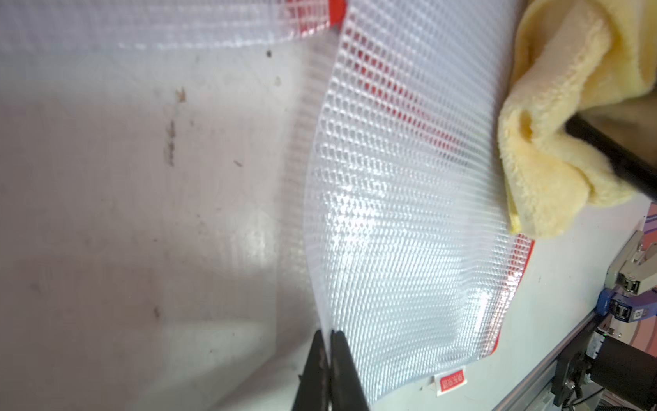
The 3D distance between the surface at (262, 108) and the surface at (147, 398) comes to 8 centimeters.
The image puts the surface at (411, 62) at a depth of 8 centimeters.
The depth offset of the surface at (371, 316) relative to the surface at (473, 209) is -2 centimeters.
